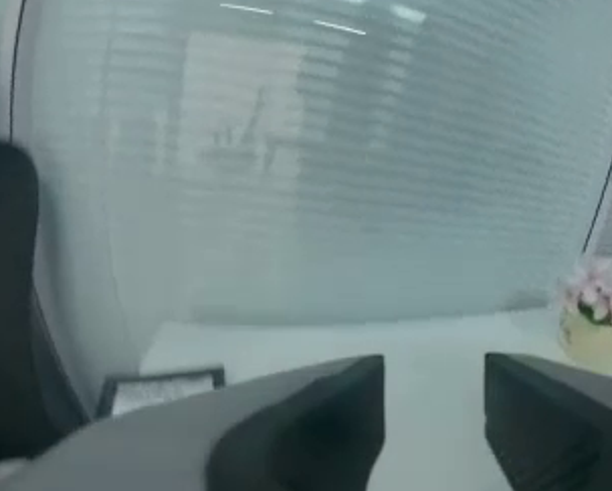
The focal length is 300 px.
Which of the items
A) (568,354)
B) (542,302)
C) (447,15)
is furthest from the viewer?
(542,302)

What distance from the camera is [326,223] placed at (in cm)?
47.0

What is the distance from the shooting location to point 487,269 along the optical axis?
0.498m

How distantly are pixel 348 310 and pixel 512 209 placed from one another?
345 mm

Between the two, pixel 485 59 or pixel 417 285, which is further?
pixel 417 285

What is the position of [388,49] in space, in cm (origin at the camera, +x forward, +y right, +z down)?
(36.0, 9.5, -27.0)

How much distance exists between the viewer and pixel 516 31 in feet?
1.062

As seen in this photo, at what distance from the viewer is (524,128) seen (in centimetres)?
39.0

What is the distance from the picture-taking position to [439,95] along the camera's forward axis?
0.382m

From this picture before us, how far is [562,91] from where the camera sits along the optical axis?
1.162 ft

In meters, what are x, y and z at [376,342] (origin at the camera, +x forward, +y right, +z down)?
(0.472, 0.104, 0.155)

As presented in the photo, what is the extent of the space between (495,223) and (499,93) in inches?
9.06

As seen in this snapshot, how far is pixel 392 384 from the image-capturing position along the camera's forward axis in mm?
396

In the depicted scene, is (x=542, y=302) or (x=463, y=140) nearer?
(x=463, y=140)

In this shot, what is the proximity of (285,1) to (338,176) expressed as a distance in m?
0.251

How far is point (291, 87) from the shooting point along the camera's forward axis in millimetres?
392

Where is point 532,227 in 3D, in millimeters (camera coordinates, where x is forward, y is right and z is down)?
(464, 418, -27)

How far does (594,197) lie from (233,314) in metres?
0.733

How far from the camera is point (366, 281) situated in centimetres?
50.6

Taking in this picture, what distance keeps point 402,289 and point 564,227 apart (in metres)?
0.365

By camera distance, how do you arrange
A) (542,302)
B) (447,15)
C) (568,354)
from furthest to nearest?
(542,302)
(568,354)
(447,15)

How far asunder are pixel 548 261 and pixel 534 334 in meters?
0.165

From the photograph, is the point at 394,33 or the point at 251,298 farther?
the point at 251,298
